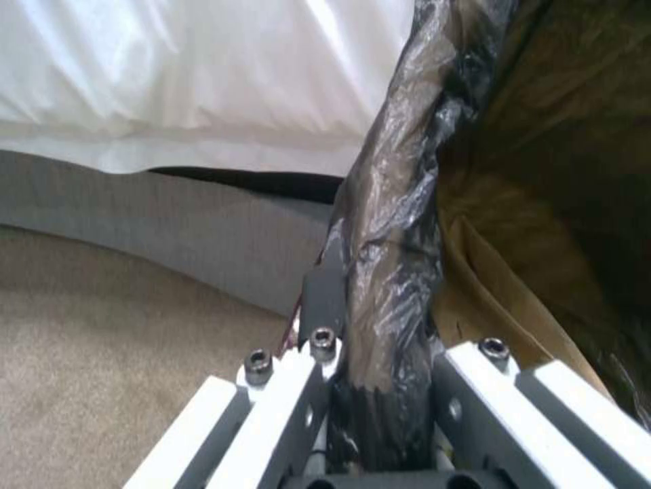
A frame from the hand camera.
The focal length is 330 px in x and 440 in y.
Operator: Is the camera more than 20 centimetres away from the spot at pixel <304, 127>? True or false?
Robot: true
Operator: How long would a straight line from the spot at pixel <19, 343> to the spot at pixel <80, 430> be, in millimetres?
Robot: 144 millimetres
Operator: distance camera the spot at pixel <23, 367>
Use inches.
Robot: 17.6 inches
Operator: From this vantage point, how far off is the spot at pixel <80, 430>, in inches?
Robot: 16.6 inches
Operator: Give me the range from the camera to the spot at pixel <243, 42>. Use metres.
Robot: 0.262 metres
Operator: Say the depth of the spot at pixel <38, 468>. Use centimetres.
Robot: 39.0 centimetres
